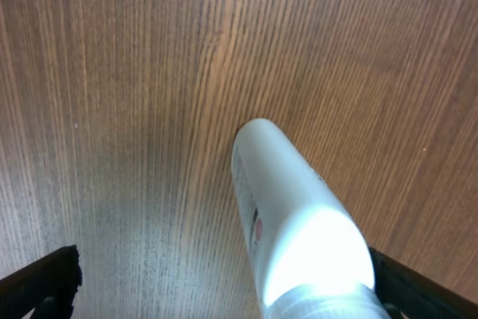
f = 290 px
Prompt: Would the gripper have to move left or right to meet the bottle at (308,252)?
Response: right

